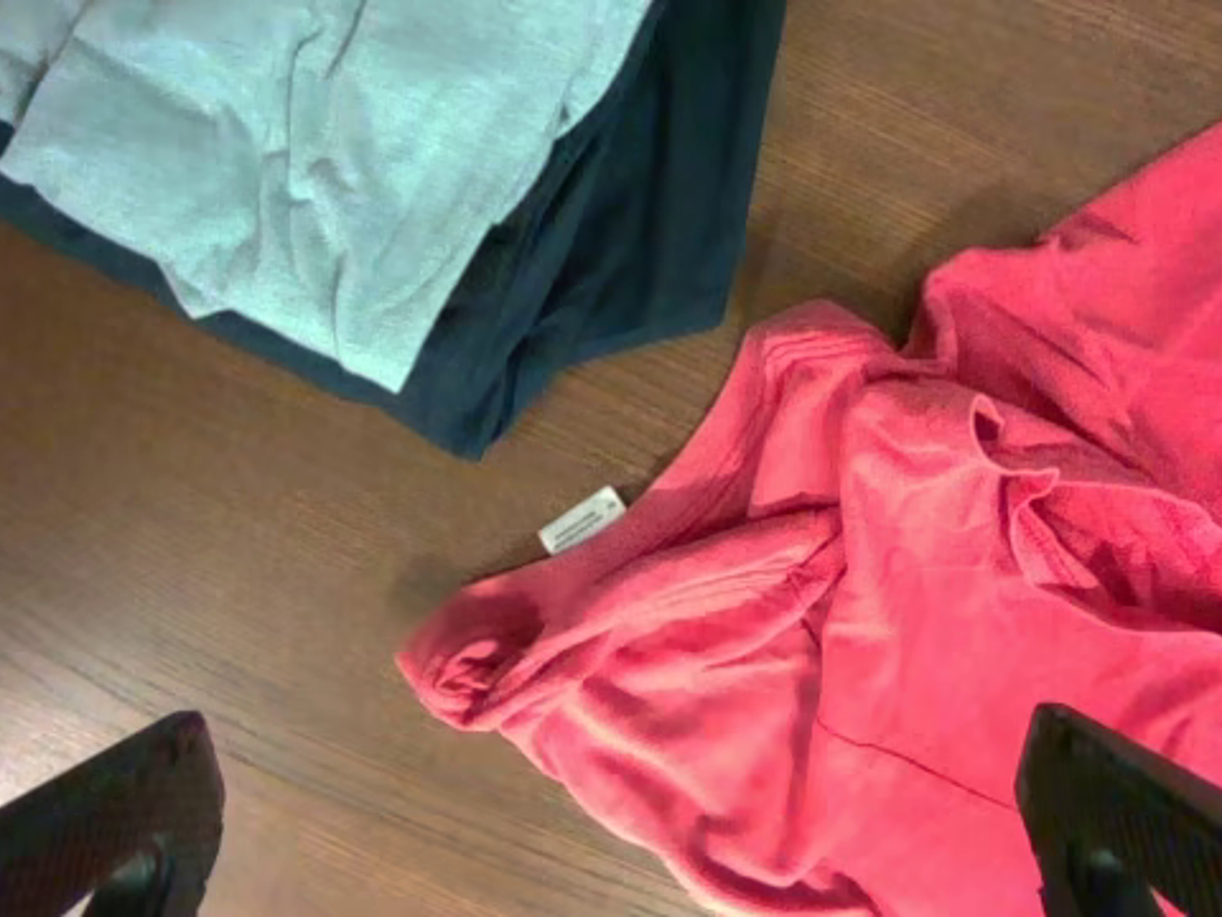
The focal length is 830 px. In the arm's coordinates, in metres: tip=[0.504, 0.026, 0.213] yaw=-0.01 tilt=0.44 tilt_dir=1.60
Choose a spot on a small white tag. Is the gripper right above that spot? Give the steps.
Small white tag: pixel (581, 523)
Going straight down, the gripper lands at: (637, 539)
Gap right in the picture ≈ -0.021 m
Gap up in the picture ≈ 0.006 m
Picture right, in the arm's axes = (cos(yaw), sin(yaw)) = (cos(-0.01), sin(-0.01)) = (1.000, -0.010)
Picture up, in the arm's axes = (-sin(yaw), cos(yaw)) = (0.010, 1.000)
Move = gap right × picture right + gap up × picture up = -0.021 × (1.000, -0.010) + 0.006 × (0.010, 1.000) = (-0.021, 0.006) m
New position = tip + move = (0.504, 0.026) + (-0.021, 0.006) = (0.483, 0.032) m
Length of the move = √((-0.021)² + 0.006²) = 0.022 m
Lined up (within 0.02 m)? 0.022 ≥ 0.02, so no
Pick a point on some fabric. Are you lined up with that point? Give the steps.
Fabric: pixel (599, 276)
Going straight down, the gripper lands at: (637, 539)
Gap right in the picture ≈ -0.013 m
Gap up in the picture ≈ 0.094 m
Picture right, in the arm's axes = (cos(yaw), sin(yaw)) = (cos(-0.01), sin(-0.01)) = (1.000, -0.010)
Picture up, in the arm's axes = (-sin(yaw), cos(yaw)) = (0.010, 1.000)
Move = gap right × picture right + gap up × picture up = -0.013 × (1.000, -0.010) + 0.094 × (0.010, 1.000) = (-0.012, 0.094) m
New position = tip + move = (0.504, 0.026) + (-0.012, 0.094) = (0.492, 0.120) m
Length of the move = √((-0.012)² + 0.094²) = 0.095 m
Lined up (within 0.02 m)? 0.095 ≥ 0.02, so no
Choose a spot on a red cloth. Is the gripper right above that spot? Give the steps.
Red cloth: pixel (1078, 508)
Going straight down, the gripper lands at: (637, 539)
Gap right in the picture ≈ 0.160 m
Gap up in the picture ≈ 0.014 m
Picture right, in the arm's axes = (cos(yaw), sin(yaw)) = (cos(-0.01), sin(-0.01)) = (1.000, -0.010)
Picture up, in the arm's axes = (-sin(yaw), cos(yaw)) = (0.010, 1.000)
Move = gap right × picture right + gap up × picture up = 0.160 × (1.000, -0.010) + 0.014 × (0.010, 1.000) = (0.160, 0.012) m
New position = tip + move = (0.504, 0.026) + (0.160, 0.012) = (0.664, 0.038) m
Length of the move = √(0.160² + 0.012²) = 0.160 m
Lined up (within 0.02 m)? 0.160 ≥ 0.02, so no
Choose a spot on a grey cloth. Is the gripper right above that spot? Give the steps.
Grey cloth: pixel (286, 141)
Going straight down, the gripper lands at: (637, 539)
Gap right in the picture ≈ -0.101 m
Gap up in the picture ≈ 0.123 m
Picture right, in the arm's axes = (cos(yaw), sin(yaw)) = (cos(-0.01), sin(-0.01)) = (1.000, -0.010)
Picture up, in the arm's axes = (-sin(yaw), cos(yaw)) = (0.010, 1.000)
Move = gap right × picture right + gap up × picture up = -0.101 × (1.000, -0.010) + 0.123 × (0.010, 1.000) = (-0.100, 0.124) m
New position = tip + move = (0.504, 0.026) + (-0.100, 0.124) = (0.404, 0.150) m
Length of the move = √((-0.100)² + 0.124²) = 0.159 m
Lined up (within 0.02 m)? 0.159 ≥ 0.02, so no
